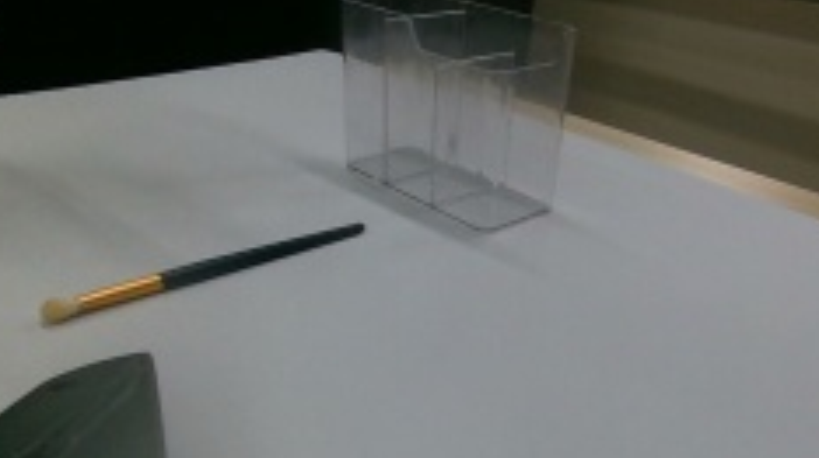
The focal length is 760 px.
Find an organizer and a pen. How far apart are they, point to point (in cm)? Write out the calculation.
Organizer: pixel (456, 64), depth ≈ 37.1 cm
Pen: pixel (61, 309), depth ≈ 30.5 cm
Offset across the image ≈ 20.0 cm
Depth offset = 37.1 − 30.5 = 6.6 cm
Total distance = √(offset across the image² + depth offset²) = √(20.0² + 6.6²) = 21.1 cm
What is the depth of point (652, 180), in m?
0.481
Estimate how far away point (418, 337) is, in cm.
31.5
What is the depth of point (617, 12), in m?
1.604
